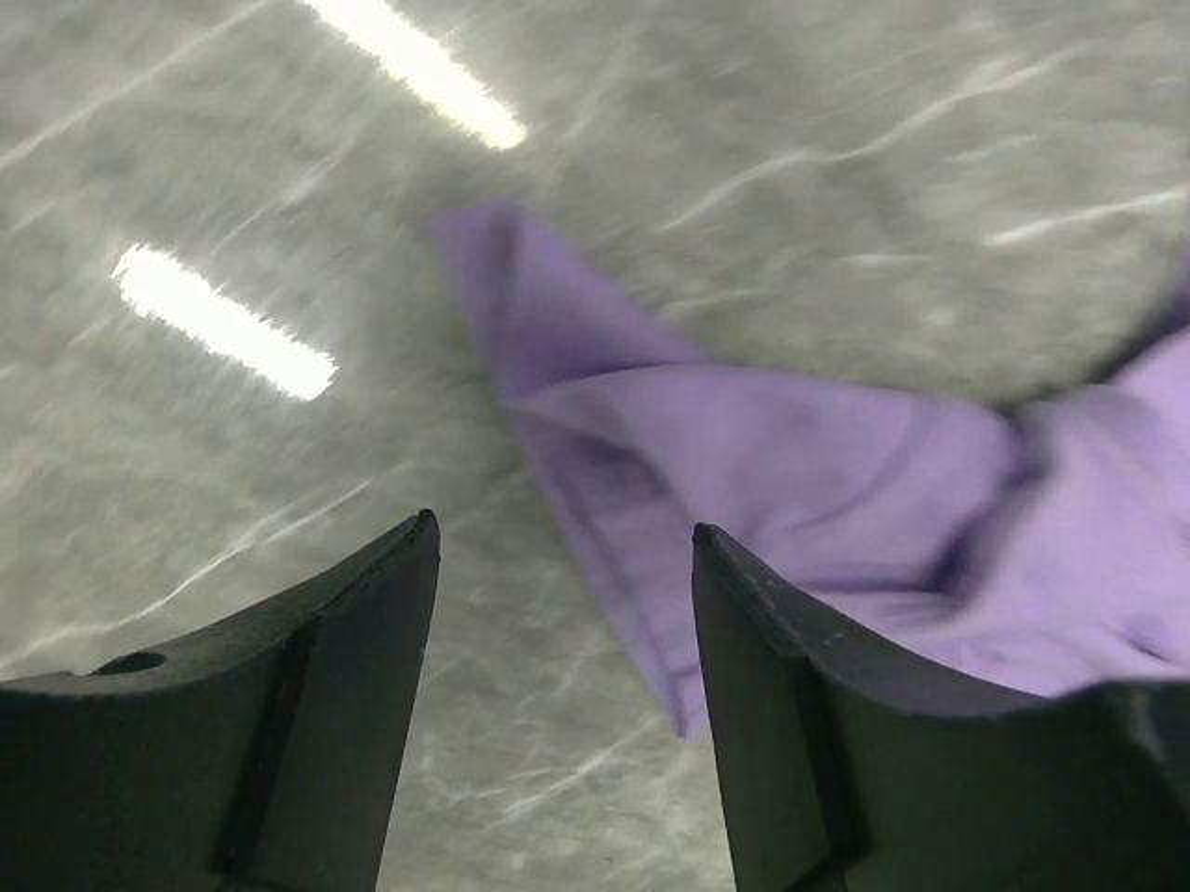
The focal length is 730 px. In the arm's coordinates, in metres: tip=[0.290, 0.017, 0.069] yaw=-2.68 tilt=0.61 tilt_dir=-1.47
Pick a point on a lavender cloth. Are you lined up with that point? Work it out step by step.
Lavender cloth: at (1014, 549)
Spot straight below the gripper: (521, 446)
Error right in the picture ~ 0.120 m
Error up in the picture ~ -0.019 m
Picture right, in the arm's axes = (cos(yaw), sin(yaw)) = (cos(-2.68), sin(-2.68)) = (-0.895, -0.445)
Picture up, in the arm's axes = (-sin(yaw), cos(yaw)) = (0.445, -0.895)
Move = error right * picture right + error up * picture up = 0.120 * (-0.895, -0.445) + (-0.019) * (0.445, -0.895) = (-0.116, -0.036) m
Target = tip + move = (0.290, 0.017) + (-0.116, -0.036) = (0.174, -0.019) m
Length of the move = sqrt((-0.116)**2 + (-0.036)**2) = 0.121 m
Lined up (within 0.02 m)? 0.121 >= 0.02, so no
